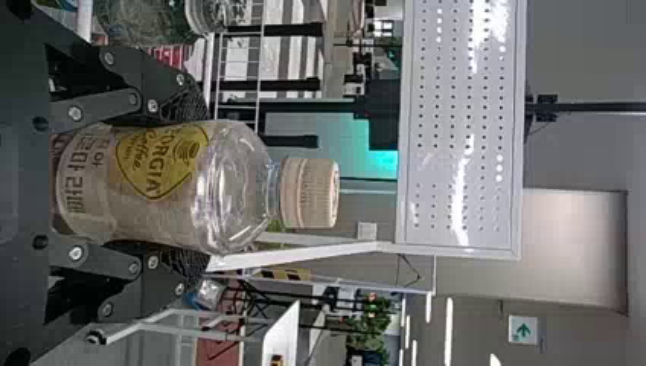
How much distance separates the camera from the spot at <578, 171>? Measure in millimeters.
Estimated at 2328 mm.

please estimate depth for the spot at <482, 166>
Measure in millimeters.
About 519 mm from the camera.

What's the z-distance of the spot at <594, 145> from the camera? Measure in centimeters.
Around 219.4 cm.

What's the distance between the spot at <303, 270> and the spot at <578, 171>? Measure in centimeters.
My estimate is 204.4 cm.

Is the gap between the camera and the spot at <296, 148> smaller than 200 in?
yes

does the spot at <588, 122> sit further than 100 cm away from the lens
yes

